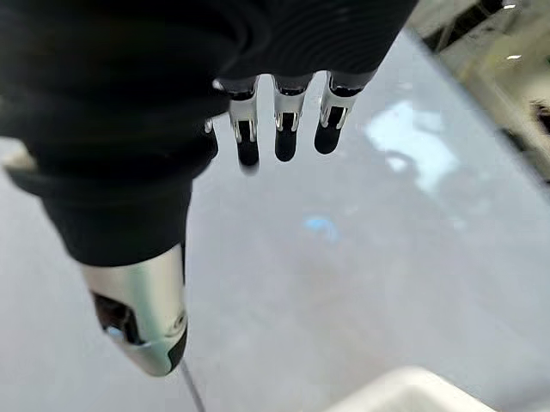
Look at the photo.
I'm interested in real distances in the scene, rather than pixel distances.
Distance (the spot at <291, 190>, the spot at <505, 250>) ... 12.7 inches
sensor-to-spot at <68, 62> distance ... 1.5 inches
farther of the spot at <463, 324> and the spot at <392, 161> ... the spot at <392, 161>
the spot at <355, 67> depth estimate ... 3.4 inches
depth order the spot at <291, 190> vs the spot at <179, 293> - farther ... the spot at <291, 190>
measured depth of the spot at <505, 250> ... 14.6 inches
